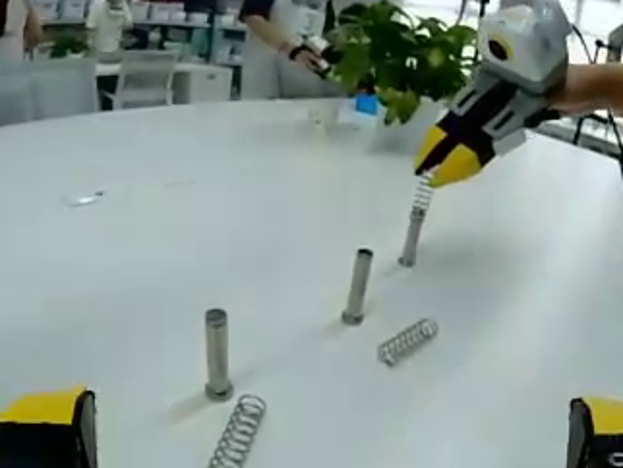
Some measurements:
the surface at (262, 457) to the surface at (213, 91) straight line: 316.8 centimetres
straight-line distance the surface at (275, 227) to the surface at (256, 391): 23.2 centimetres
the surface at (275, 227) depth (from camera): 43.7 centimetres
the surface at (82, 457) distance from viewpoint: 7.2 centimetres
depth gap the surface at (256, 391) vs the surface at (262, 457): 4.2 centimetres
